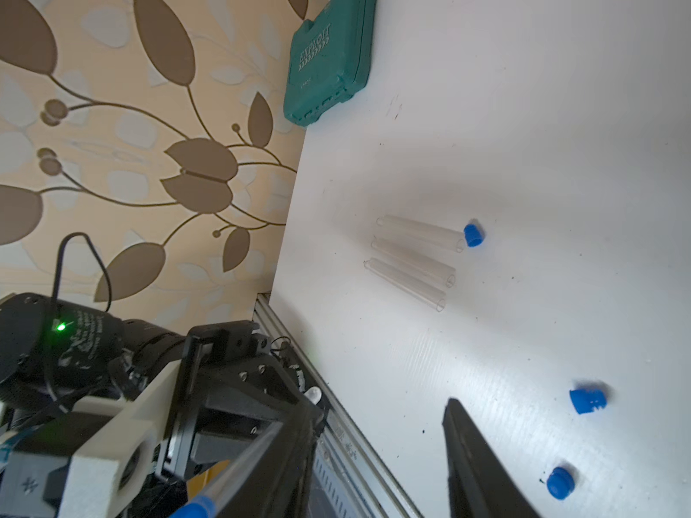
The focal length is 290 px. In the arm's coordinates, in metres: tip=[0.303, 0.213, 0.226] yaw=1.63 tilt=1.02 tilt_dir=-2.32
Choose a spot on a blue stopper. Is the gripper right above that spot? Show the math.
Blue stopper: at (587, 398)
Going straight down, the gripper lands at: (571, 359)
Error right in the picture ≈ 0.011 m
Error up in the picture ≈ -0.025 m
Picture right, in the arm's axes = (cos(yaw), sin(yaw)) = (cos(1.63), sin(1.63)) = (-0.059, 0.998)
Picture up, in the arm's axes = (-sin(yaw), cos(yaw)) = (-0.998, -0.059)
Move = error right × picture right + error up × picture up = 0.011 × (-0.059, 0.998) + (-0.025) × (-0.998, -0.059) = (0.024, 0.012) m
Target = tip + move = (0.303, 0.213) + (0.024, 0.012) = (0.327, 0.225) m
Distance to move = √(0.024² + 0.012²) = 0.027 m
Lined up (within 0.02 m)? 0.027 ≥ 0.02, so no
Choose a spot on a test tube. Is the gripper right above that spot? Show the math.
Test tube: at (431, 295)
Going straight down, the gripper lands at: (571, 359)
Error right in the picture ≈ -0.137 m
Error up in the picture ≈ 0.053 m
Picture right, in the arm's axes = (cos(yaw), sin(yaw)) = (cos(1.63), sin(1.63)) = (-0.059, 0.998)
Picture up, in the arm's axes = (-sin(yaw), cos(yaw)) = (-0.998, -0.059)
Move = error right × picture right + error up × picture up = -0.137 × (-0.059, 0.998) + 0.053 × (-0.998, -0.059) = (-0.045, -0.140) m
Target = tip + move = (0.303, 0.213) + (-0.045, -0.140) = (0.258, 0.073) m
Distance to move = √((-0.045)² + (-0.140)²) = 0.147 m
Lined up (within 0.02 m)? 0.147 ≥ 0.02, so no
